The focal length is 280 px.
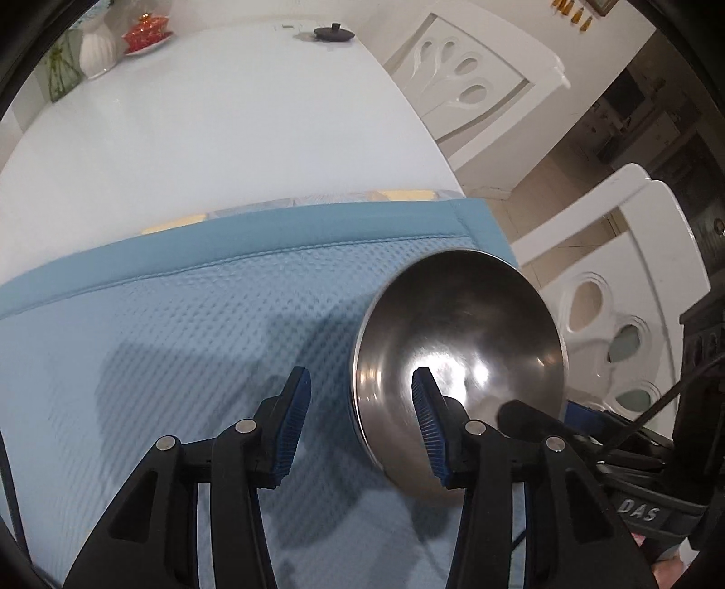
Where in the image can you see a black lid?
[333,33]

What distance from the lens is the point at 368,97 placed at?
0.268 m

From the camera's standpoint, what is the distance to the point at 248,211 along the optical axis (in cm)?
17.9

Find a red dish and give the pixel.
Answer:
(145, 31)

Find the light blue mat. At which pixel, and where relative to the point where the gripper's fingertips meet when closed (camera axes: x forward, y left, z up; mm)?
(190,345), offset (4, 94, 11)

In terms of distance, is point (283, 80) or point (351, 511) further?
point (283, 80)

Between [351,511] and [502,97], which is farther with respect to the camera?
[502,97]

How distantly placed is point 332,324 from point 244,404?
0.221ft

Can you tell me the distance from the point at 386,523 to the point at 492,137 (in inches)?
16.07

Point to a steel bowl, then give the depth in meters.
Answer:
(458, 335), 0.143 meters

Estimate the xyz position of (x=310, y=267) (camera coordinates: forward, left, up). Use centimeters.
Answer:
(16.4, 3.0, 2.1)

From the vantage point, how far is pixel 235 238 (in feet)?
0.525

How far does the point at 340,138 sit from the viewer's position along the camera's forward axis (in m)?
0.229

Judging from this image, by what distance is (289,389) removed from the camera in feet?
0.322

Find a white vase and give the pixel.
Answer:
(97, 48)

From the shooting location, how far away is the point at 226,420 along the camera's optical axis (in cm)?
12.7

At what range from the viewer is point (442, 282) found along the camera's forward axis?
131mm

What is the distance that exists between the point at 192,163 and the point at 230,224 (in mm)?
92

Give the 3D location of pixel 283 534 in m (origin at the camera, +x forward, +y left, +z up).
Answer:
(0.112, 0.043, -0.132)

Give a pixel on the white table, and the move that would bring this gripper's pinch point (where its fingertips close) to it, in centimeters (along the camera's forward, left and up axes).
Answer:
(217, 127), offset (7.4, 13.8, 20.5)

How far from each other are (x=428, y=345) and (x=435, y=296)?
26 mm

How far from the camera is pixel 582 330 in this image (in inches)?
8.22
